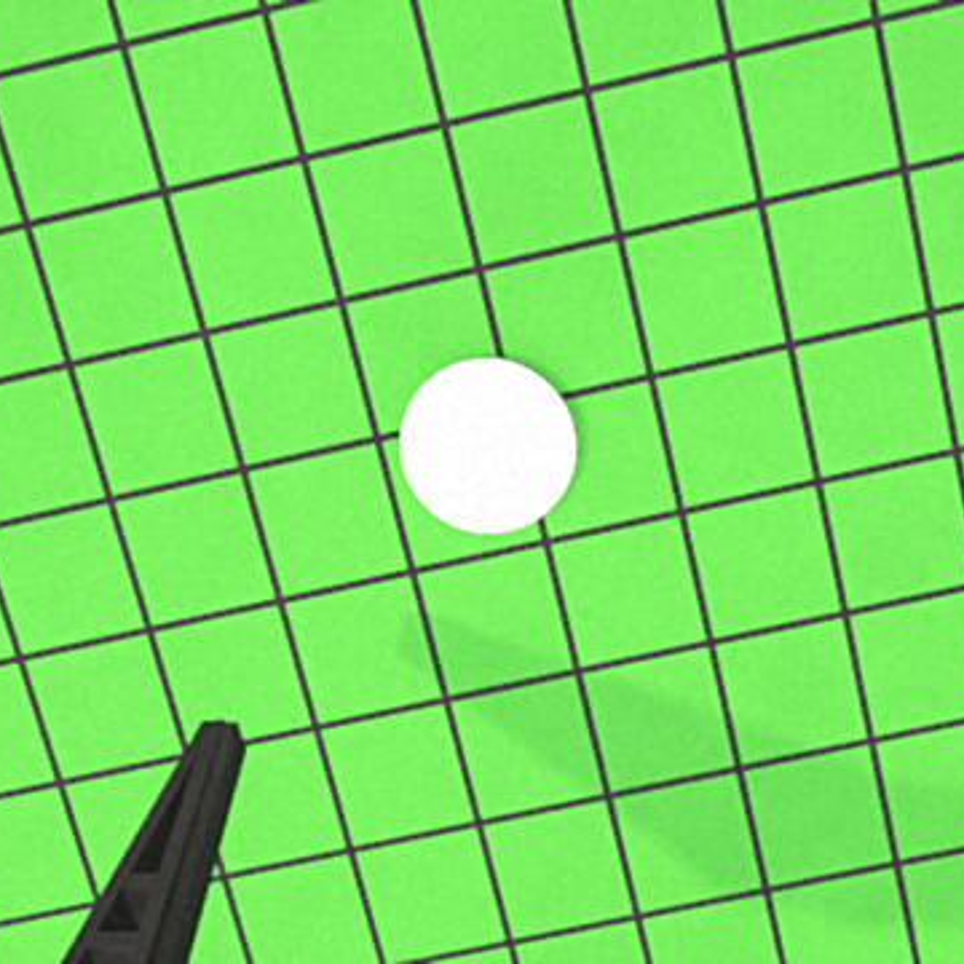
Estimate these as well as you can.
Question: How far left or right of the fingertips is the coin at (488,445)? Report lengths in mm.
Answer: 18 mm left

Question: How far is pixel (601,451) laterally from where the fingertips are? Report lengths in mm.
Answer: 4 mm left

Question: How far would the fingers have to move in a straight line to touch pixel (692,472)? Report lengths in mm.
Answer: 36 mm

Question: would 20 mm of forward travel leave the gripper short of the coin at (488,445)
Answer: Yes

